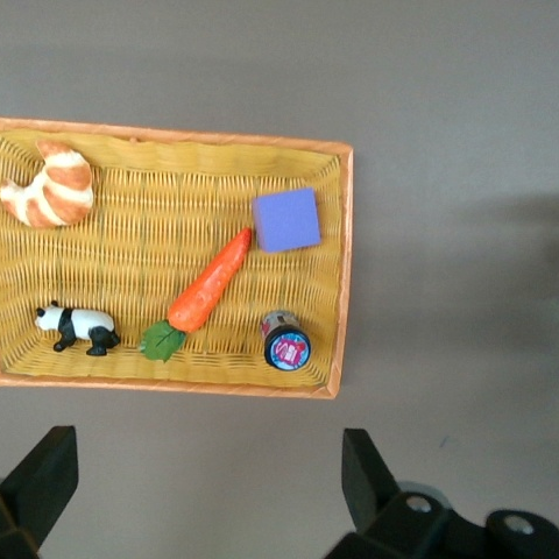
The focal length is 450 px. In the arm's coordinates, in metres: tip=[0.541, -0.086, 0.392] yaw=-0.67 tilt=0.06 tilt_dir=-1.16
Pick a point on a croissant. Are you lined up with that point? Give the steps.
Croissant: pixel (59, 197)
Spot straight below the gripper: (211, 302)
Error right in the picture ≈ -0.157 m
Error up in the picture ≈ 0.119 m
Picture right, in the arm's axes = (cos(yaw), sin(yaw)) = (cos(-0.67), sin(-0.67)) = (0.784, -0.621)
Picture up, in the arm's axes = (-sin(yaw), cos(yaw)) = (0.621, 0.784)
Move = error right × picture right + error up × picture up = -0.157 × (0.784, -0.621) + 0.119 × (0.621, 0.784) = (-0.049, 0.191) m
Goal = tip + move = (0.541, -0.086) + (-0.049, 0.191) = (0.492, 0.105) m
Length of the move = √((-0.049)² + 0.191²) = 0.197 m
Lined up (within 0.02 m)? 0.197 ≥ 0.02, so no
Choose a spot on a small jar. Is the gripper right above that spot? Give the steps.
Small jar: pixel (287, 342)
Spot straight below the gripper: (211, 302)
Error right in the picture ≈ 0.078 m
Error up in the picture ≈ -0.037 m
Picture right, in the arm's axes = (cos(yaw), sin(yaw)) = (cos(-0.67), sin(-0.67)) = (0.784, -0.621)
Picture up, in the arm's axes = (-sin(yaw), cos(yaw)) = (0.621, 0.784)
Move = error right × picture right + error up × picture up = 0.078 × (0.784, -0.621) + (-0.037) × (0.621, 0.784) = (0.038, -0.077) m
Goal = tip + move = (0.541, -0.086) + (0.038, -0.077) = (0.579, -0.163) m
Length of the move = √(0.038² + (-0.077)²) = 0.086 m
Lined up (within 0.02 m)? 0.086 ≥ 0.02, so no
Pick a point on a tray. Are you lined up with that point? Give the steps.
Tray: pixel (176, 191)
Spot straight below the gripper: (211, 302)
Error right in the picture ≈ -0.038 m
Error up in the picture ≈ 0.128 m
Picture right, in the arm's axes = (cos(yaw), sin(yaw)) = (cos(-0.67), sin(-0.67)) = (0.784, -0.621)
Picture up, in the arm's axes = (-sin(yaw), cos(yaw)) = (0.621, 0.784)
Move = error right × picture right + error up × picture up = -0.038 × (0.784, -0.621) + 0.128 × (0.621, 0.784) = (0.050, 0.124) m
Goal = tip + move = (0.541, -0.086) + (0.050, 0.124) = (0.591, 0.038) m
Length of the move = √(0.050² + 0.124²) = 0.134 m
Lined up (within 0.02 m)? 0.134 ≥ 0.02, so no
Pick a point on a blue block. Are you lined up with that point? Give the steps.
Blue block: pixel (287, 221)
Spot straight below the gripper: (211, 302)
Error right in the picture ≈ 0.081 m
Error up in the picture ≈ 0.089 m
Picture right, in the arm's axes = (cos(yaw), sin(yaw)) = (cos(-0.67), sin(-0.67)) = (0.784, -0.621)
Picture up, in the arm's axes = (-sin(yaw), cos(yaw)) = (0.621, 0.784)
Move = error right × picture right + error up × picture up = 0.081 × (0.784, -0.621) + 0.089 × (0.621, 0.784) = (0.119, 0.019) m
Goal = tip + move = (0.541, -0.086) + (0.119, 0.019) = (0.660, -0.067) m
Length of the move = √(0.119² + 0.019²) = 0.121 m
Lined up (within 0.02 m)? 0.121 ≥ 0.02, so no
